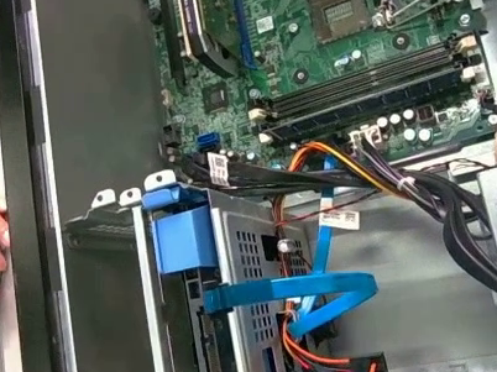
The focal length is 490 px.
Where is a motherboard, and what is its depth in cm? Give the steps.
Position in the image: (308, 26)
Endpoints: (157, 45), (478, 26)
Size in pixels = √((478 − 157)² + (45 − 26)²) = 322 px
Real size ≈ 25.6 cm
Distance = focal length × real size ÷ size in pixels = 490 × 25.6 ÷ 322 = 39.0 cm
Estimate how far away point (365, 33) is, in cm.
35.3
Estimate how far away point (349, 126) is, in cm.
34.8
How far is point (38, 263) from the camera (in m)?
0.236
